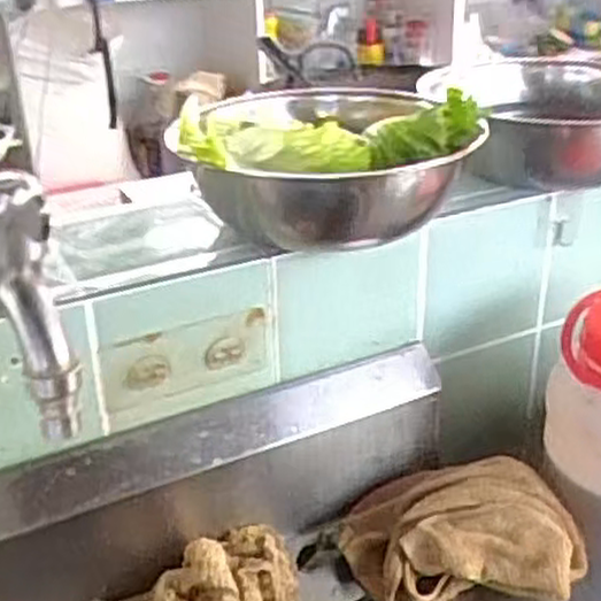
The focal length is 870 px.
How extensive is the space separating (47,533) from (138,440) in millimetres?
95

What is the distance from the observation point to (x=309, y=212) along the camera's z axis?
2.160 ft

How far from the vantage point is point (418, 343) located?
0.809m

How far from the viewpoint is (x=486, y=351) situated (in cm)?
85.6

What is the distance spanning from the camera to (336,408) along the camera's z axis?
764mm

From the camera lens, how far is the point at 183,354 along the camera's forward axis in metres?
0.700

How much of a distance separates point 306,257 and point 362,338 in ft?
0.372

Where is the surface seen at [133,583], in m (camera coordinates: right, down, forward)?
(-0.135, 0.230, 0.718)

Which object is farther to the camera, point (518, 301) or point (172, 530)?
point (518, 301)

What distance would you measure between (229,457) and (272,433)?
43 millimetres

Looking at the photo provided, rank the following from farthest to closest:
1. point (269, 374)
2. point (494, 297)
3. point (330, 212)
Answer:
1. point (494, 297)
2. point (269, 374)
3. point (330, 212)

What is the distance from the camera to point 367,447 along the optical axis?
30.75 inches

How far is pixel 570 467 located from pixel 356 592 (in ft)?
0.676

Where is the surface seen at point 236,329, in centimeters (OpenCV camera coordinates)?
(-5.2, 2.3, 70.7)

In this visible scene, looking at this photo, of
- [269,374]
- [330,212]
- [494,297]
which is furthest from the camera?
[494,297]

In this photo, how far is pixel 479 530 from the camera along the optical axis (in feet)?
2.345

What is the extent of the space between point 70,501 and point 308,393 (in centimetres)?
21.4

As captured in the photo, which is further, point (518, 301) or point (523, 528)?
point (518, 301)

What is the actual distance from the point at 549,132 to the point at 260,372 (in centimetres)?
32.7

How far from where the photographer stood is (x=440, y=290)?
0.795 meters

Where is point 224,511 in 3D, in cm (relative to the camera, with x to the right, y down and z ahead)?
(-6.4, 17.8, 73.9)

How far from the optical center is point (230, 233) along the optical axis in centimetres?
71.1

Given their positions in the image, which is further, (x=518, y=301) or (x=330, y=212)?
(x=518, y=301)
